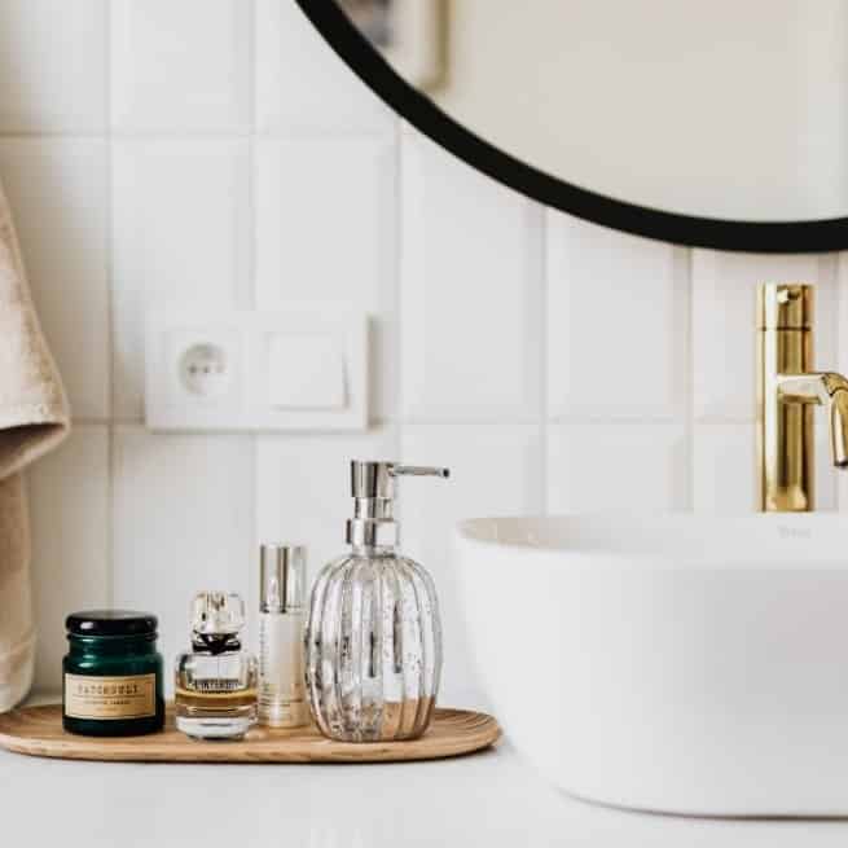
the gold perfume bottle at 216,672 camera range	1.4 m
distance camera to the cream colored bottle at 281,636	1.4 m
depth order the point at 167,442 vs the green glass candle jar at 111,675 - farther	The point at 167,442
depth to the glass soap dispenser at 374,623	1.4 m
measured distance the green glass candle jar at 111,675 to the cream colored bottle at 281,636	0.1 m
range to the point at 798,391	1.5 m
